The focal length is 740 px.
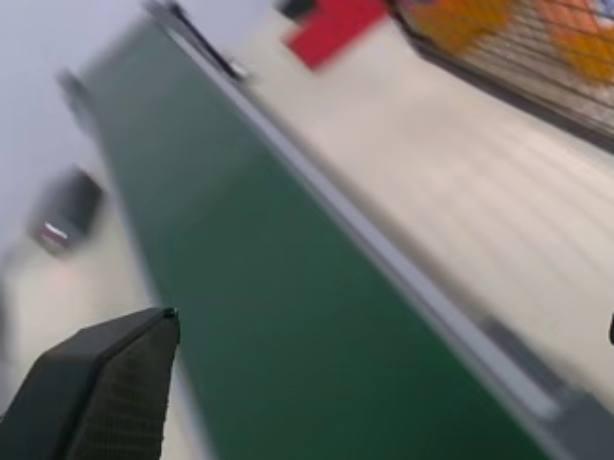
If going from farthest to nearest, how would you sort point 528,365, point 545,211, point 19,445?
point 545,211
point 528,365
point 19,445

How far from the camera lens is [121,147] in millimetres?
476

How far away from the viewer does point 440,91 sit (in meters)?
0.428

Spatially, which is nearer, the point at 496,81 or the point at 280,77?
the point at 496,81

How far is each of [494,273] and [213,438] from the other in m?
0.145

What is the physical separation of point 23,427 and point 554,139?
316 mm

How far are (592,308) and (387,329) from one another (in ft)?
0.326

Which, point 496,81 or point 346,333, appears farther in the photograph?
point 496,81

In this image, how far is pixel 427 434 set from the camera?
18.0 cm

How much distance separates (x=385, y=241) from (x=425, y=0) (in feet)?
0.673

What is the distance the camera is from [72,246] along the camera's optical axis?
59.7 centimetres

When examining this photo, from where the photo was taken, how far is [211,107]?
422 mm

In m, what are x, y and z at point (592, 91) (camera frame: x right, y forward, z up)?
(0.135, 0.350, 0.066)

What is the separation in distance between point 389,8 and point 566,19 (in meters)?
0.141

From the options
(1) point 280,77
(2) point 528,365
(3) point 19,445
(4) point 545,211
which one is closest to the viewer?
(3) point 19,445

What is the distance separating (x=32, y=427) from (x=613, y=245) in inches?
10.25

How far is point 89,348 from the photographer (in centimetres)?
8.2

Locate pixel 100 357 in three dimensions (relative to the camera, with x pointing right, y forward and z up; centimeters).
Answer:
(-2.2, 7.9, -1.4)

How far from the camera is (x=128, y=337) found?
0.290 ft

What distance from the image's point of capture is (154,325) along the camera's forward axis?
0.099 meters

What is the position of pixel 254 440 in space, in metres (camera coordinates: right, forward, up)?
(-0.015, 0.214, -0.062)

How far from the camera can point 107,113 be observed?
54.2 cm

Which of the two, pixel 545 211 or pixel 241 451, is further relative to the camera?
pixel 545 211
